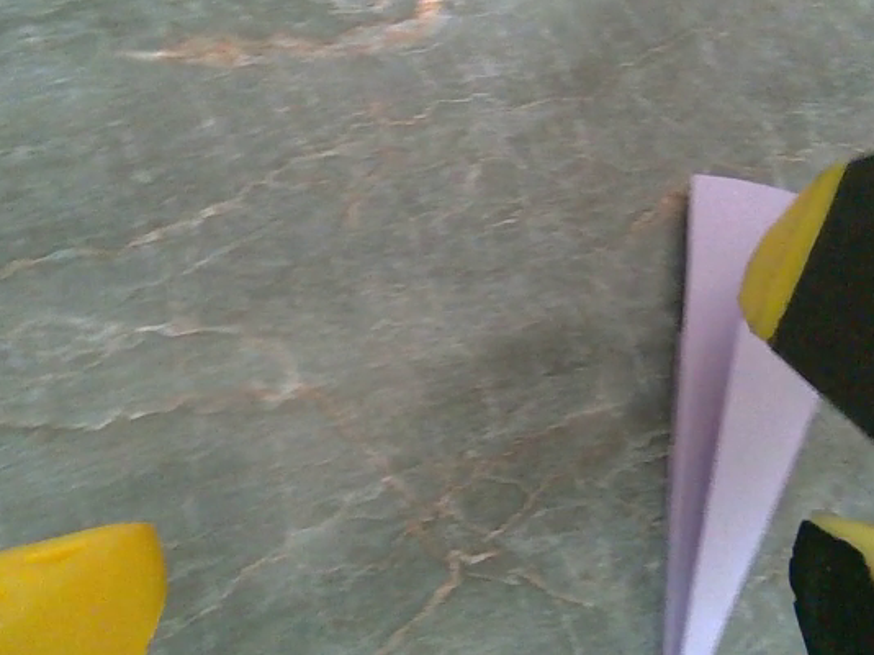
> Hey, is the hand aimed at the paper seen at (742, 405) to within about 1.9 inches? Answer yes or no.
No.
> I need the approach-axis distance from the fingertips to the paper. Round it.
5 inches.
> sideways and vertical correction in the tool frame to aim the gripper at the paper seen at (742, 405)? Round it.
4 inches right, 2 inches down.
